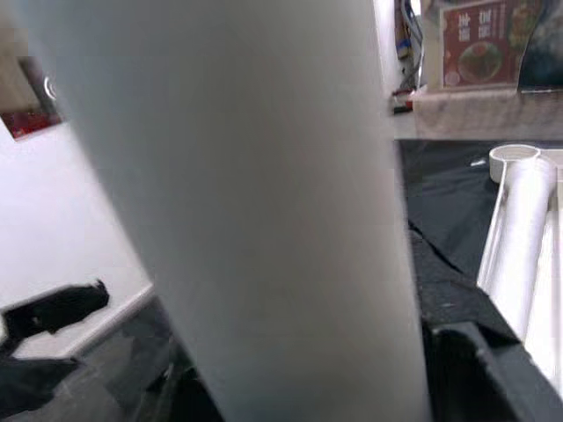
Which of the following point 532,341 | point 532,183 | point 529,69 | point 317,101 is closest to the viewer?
point 317,101

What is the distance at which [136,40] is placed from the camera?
4.2 centimetres

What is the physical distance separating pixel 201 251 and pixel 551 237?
353mm

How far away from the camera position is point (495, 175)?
458 mm

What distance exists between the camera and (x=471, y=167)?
51.5 centimetres

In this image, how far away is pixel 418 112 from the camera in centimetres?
92.5

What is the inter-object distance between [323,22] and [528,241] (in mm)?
338

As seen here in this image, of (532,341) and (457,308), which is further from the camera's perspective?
(532,341)

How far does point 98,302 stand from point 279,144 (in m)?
0.24

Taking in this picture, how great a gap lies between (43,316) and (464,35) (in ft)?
3.08

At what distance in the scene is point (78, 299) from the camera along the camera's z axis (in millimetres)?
234

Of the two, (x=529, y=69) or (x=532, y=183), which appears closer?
(x=532, y=183)

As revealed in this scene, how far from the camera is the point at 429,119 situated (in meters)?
0.92

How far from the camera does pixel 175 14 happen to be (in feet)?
0.14

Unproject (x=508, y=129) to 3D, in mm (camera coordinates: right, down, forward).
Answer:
(519, -178, 823)

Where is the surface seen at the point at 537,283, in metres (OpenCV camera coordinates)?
(0.197, 0.060, 0.277)

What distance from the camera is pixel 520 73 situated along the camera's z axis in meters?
0.77

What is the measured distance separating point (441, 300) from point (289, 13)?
0.174ft

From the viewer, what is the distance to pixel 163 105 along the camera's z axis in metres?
0.04

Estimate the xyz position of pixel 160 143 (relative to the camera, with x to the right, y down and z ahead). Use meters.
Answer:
(-0.016, -0.008, 0.046)

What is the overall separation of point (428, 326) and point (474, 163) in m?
0.54

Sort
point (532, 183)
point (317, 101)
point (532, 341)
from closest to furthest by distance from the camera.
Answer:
point (317, 101) < point (532, 341) < point (532, 183)
